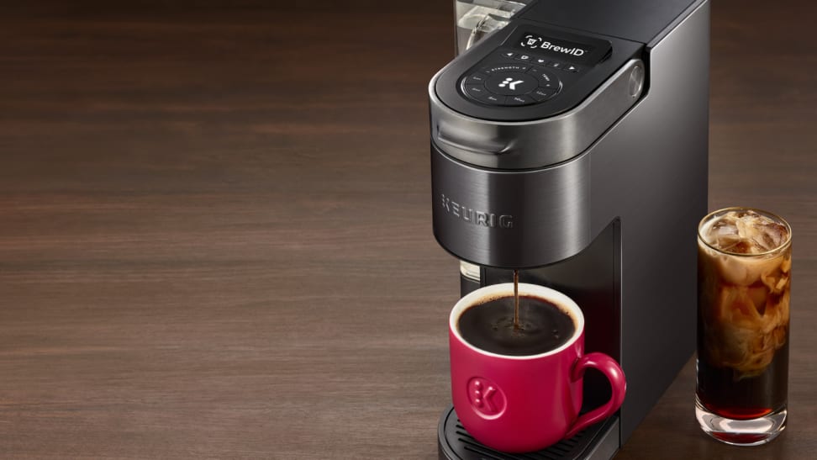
Determine whether the tall drinking glass near <744, 325> is narrower than 0.11 feet. Answer yes or no.
no
Which would measure longer end to end, the round control dial or the tall drinking glass near <744, 325>?
the tall drinking glass
check: width of the pink mug near <525, 382> < 0.84 feet? Answer yes or no.
yes
